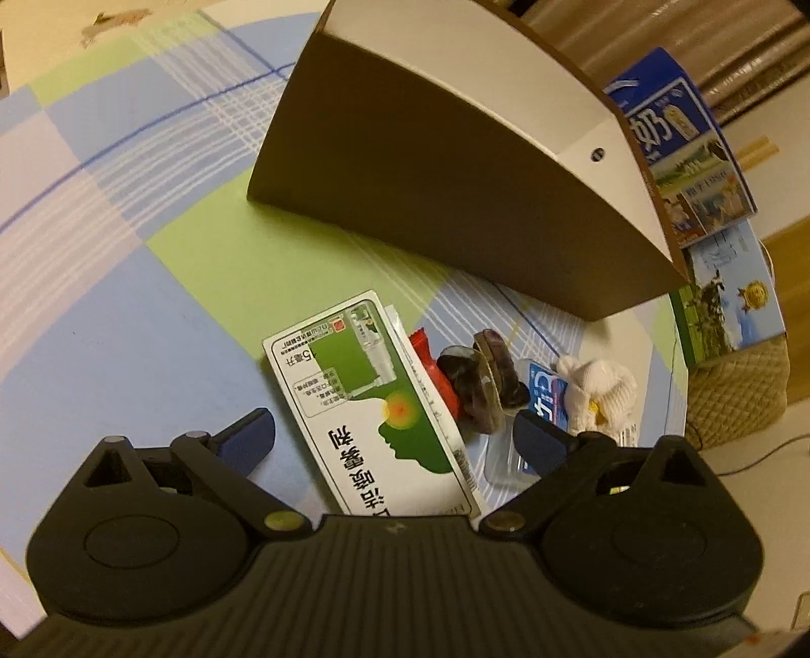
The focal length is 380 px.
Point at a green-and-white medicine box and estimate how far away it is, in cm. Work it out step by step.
Pixel: (374, 410)
Endpoints: (313, 455), (431, 398)
Apparent span = sqrt((431 - 313)**2 + (455 - 398)**2) = 131 px
Physical span ~ 5.7 cm
Depth = focal length * physical span / apparent span = 380 * 5.7 / 131 = 16.5 cm
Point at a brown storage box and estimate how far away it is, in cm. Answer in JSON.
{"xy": [455, 202], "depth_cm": 20.2}
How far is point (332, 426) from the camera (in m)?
0.154
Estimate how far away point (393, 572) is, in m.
0.048
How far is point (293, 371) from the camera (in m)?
0.156
